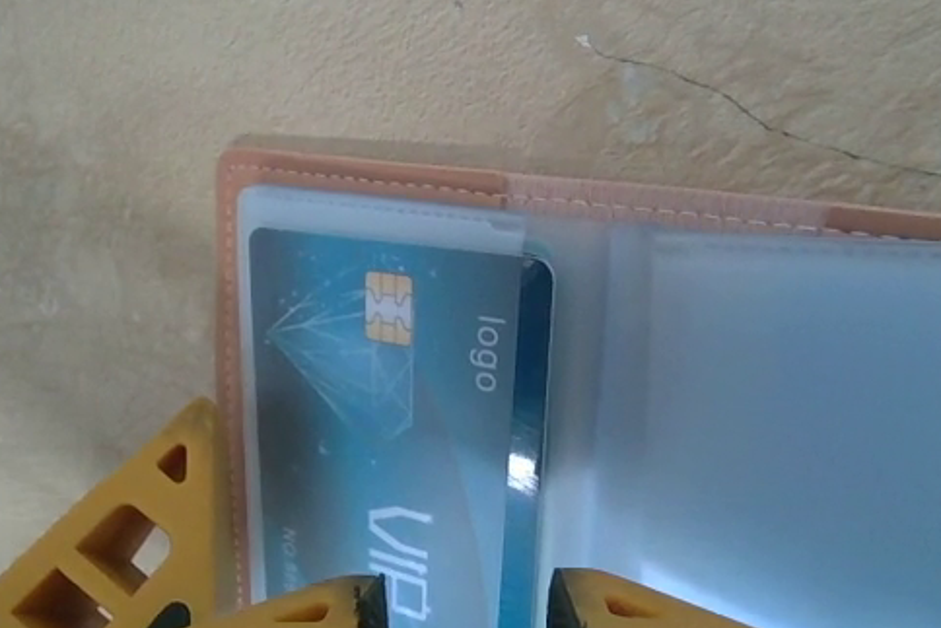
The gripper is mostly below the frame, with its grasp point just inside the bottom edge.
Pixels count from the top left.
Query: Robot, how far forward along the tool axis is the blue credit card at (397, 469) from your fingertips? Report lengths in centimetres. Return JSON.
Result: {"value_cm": 3.4}
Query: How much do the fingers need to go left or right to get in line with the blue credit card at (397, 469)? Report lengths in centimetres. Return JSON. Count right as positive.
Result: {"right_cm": -1.2}
